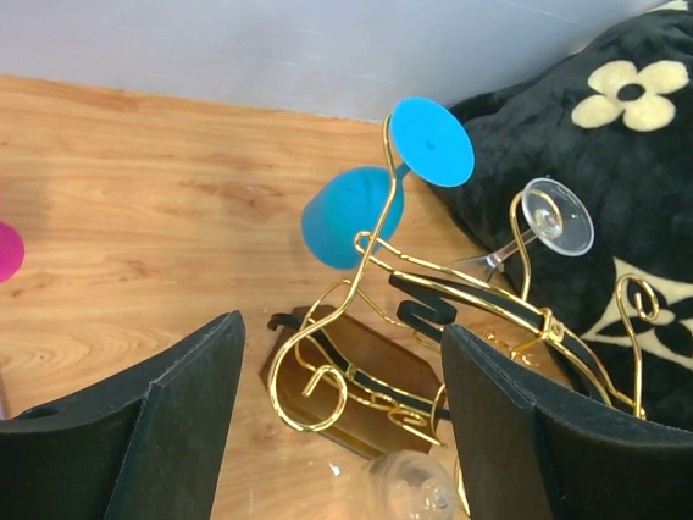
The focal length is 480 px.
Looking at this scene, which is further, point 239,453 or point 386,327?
point 386,327

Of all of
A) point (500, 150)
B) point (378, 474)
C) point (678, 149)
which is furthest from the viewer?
point (500, 150)

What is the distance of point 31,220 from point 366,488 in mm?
428

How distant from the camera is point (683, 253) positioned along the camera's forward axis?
510mm

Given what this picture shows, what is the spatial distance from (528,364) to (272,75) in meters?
0.53

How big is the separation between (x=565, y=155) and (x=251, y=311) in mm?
407

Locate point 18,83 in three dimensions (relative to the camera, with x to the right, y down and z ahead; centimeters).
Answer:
(-37.9, -20.4, 54.5)

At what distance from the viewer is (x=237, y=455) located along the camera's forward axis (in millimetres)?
476

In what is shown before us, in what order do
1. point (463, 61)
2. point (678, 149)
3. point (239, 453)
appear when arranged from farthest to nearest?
1. point (463, 61)
2. point (678, 149)
3. point (239, 453)

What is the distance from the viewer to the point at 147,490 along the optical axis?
0.256 feet

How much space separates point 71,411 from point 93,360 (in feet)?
1.47

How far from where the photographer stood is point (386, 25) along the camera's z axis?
57.6 centimetres

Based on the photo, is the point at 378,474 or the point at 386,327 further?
the point at 386,327

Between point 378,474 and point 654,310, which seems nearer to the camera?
point 378,474

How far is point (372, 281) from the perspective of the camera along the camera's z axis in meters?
0.62

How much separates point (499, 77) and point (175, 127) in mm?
459

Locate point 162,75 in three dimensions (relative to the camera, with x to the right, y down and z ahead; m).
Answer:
(-0.226, -0.227, 0.585)

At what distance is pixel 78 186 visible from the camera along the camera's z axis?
1.722 feet

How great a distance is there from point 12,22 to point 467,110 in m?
0.57

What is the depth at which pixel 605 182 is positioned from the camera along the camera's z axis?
538 millimetres

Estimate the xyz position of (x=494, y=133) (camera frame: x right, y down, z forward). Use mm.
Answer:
(192, -164, 621)

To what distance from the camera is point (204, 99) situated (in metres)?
0.63

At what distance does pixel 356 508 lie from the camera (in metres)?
0.49
